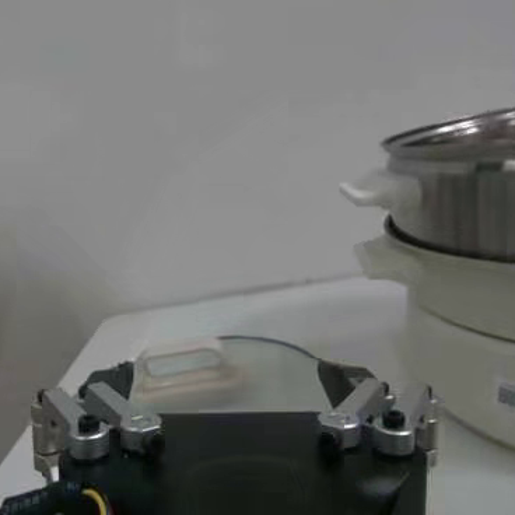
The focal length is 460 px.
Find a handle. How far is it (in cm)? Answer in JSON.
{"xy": [386, 191], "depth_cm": 33.4}
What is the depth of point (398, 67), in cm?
63.0
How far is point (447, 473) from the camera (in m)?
0.316
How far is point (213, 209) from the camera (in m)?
0.711
